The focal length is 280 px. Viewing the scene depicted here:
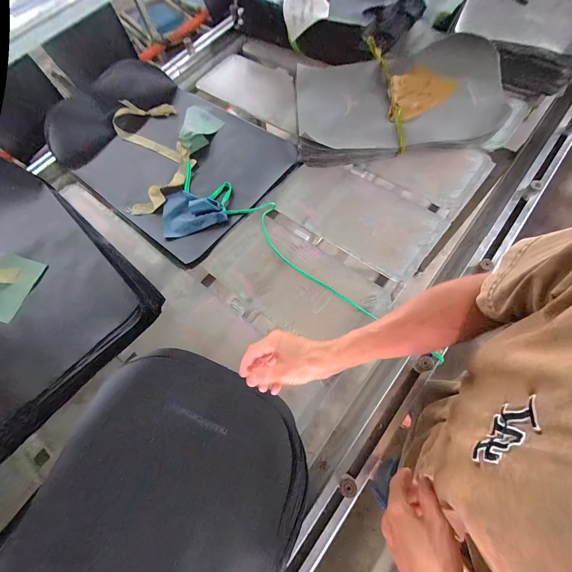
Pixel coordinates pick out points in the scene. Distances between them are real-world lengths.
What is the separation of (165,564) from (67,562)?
124mm

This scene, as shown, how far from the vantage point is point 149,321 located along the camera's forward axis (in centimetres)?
56.1

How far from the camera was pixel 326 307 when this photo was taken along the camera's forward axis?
0.56 m

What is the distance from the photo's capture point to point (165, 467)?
394 mm

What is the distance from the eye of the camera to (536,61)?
2.161 ft

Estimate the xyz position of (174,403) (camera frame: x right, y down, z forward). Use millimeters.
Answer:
(-172, 181, 427)

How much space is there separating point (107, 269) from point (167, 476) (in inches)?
16.09

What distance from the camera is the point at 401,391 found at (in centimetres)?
46.6

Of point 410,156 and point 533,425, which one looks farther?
point 410,156

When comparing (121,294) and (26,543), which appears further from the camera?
(121,294)

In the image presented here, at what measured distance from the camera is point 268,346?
0.37 metres

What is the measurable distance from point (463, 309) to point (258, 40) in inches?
44.14

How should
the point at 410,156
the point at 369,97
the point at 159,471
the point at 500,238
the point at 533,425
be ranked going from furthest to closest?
the point at 369,97 > the point at 410,156 > the point at 500,238 > the point at 159,471 > the point at 533,425

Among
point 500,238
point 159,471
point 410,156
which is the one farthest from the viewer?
point 410,156

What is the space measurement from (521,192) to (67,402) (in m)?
0.99

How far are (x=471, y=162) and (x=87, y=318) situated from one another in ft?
2.98

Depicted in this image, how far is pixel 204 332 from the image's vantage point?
0.57 m

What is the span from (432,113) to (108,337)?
852mm

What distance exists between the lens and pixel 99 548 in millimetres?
361

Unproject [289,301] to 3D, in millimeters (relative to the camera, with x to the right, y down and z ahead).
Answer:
(8, 32, 575)

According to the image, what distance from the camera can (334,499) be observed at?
16.47 inches

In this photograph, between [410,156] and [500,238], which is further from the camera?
[410,156]

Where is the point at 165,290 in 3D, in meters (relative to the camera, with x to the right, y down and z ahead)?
(-0.261, 0.009, 0.602)
